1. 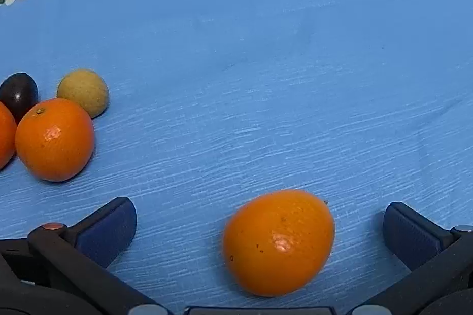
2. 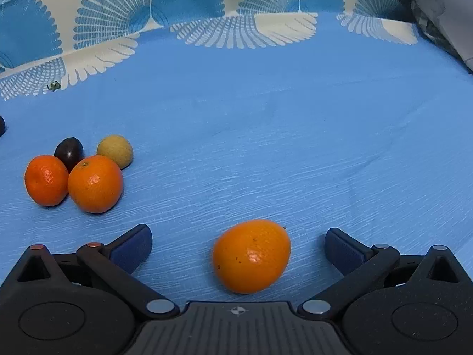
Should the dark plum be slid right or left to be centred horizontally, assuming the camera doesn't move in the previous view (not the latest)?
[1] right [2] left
1
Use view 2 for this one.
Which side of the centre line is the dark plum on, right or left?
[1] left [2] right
1
